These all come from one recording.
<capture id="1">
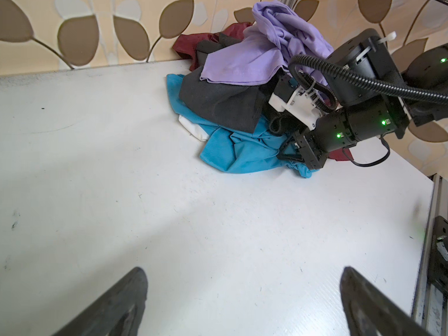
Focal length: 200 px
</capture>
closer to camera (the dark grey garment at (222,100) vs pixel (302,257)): pixel (302,257)
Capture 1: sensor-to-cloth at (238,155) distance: 373 millimeters
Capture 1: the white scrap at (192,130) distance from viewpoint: 389 millimeters
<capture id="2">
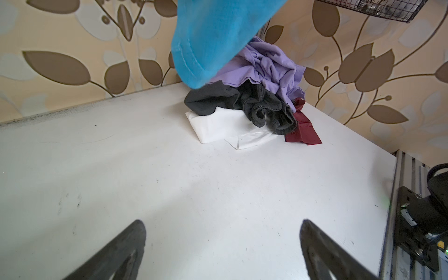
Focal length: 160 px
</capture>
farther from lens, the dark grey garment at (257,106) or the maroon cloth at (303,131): the maroon cloth
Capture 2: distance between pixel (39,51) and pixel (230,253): 551 millimeters
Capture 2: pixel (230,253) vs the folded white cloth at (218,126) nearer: pixel (230,253)
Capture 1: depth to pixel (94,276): 231 millimeters
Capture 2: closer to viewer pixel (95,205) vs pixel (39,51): pixel (95,205)
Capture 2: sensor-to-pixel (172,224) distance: 273 millimeters
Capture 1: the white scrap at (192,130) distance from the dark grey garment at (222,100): 80 millimeters
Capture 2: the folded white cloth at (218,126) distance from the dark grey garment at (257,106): 114 millimeters
